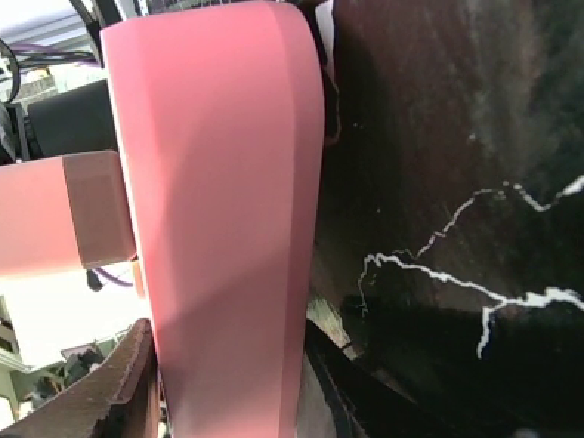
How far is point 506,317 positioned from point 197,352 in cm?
6.0

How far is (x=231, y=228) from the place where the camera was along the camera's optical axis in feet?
0.300

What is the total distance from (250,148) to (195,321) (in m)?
0.036

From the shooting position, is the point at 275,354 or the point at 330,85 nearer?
the point at 330,85

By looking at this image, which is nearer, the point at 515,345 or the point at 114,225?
the point at 515,345

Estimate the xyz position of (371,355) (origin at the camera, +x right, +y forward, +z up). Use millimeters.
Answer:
(17, 122, -29)

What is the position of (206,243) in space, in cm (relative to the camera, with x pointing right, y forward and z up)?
(-1.4, 9.2, -0.4)

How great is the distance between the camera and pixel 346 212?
4.20 inches

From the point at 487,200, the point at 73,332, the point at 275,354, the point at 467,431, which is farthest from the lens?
the point at 73,332

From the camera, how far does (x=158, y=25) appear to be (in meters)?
0.082

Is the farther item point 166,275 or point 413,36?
point 166,275

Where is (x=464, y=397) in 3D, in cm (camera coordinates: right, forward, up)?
(2.6, 8.7, -2.7)

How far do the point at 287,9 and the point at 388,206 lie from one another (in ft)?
0.107

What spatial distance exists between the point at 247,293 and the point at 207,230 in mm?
17

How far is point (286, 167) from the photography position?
0.087 meters

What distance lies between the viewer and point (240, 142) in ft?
0.272

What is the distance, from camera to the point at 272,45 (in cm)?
8.2

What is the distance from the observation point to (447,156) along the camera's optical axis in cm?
6.9

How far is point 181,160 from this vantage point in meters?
0.082

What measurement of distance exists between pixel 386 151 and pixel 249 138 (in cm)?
1.9

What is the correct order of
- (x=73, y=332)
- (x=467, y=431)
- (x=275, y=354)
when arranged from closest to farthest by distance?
(x=467, y=431) < (x=275, y=354) < (x=73, y=332)

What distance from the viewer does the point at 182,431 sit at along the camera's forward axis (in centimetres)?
12.6
